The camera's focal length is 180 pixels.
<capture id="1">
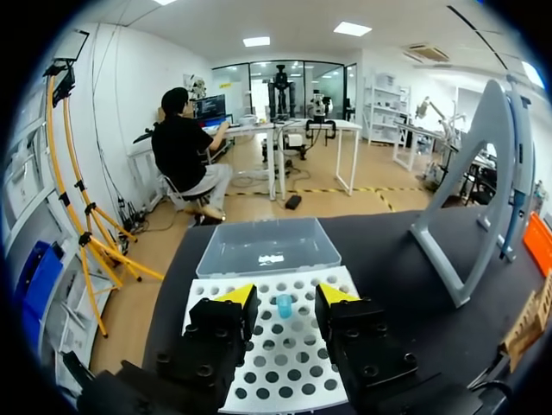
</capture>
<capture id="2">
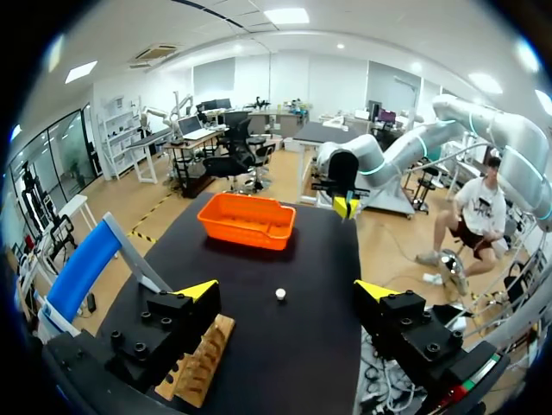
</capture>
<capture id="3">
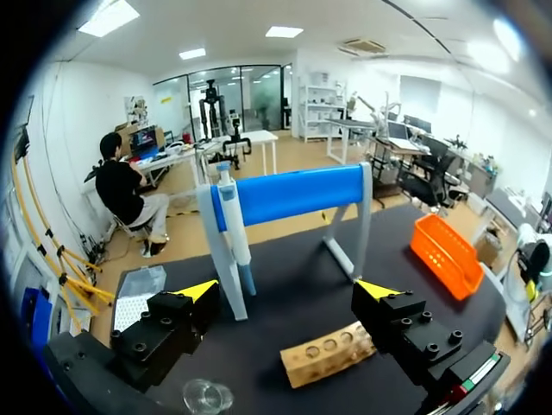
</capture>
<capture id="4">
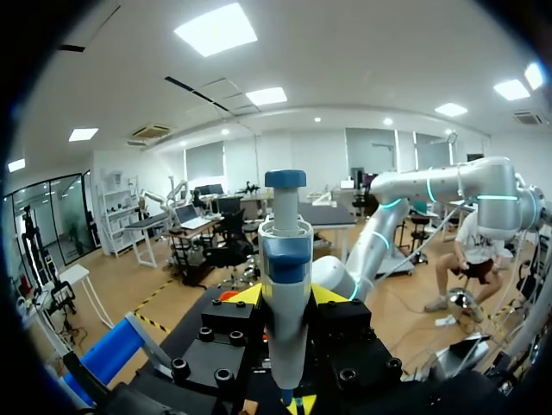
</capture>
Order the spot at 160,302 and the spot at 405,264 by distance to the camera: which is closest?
spot at 160,302
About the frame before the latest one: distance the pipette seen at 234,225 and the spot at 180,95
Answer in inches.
229.3
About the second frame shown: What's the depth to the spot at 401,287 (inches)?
48.5
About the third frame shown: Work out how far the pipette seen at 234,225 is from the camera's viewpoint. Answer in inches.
9.3
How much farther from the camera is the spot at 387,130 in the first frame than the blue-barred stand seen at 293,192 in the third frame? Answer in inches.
132.2
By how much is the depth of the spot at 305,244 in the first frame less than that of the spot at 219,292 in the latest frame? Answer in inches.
21.2
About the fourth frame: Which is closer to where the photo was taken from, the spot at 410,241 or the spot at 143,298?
spot at 143,298
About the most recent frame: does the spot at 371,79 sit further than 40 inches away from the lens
Yes.
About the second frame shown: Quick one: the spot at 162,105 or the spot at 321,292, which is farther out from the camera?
spot at 162,105
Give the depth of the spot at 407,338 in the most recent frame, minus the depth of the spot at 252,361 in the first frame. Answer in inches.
36.0
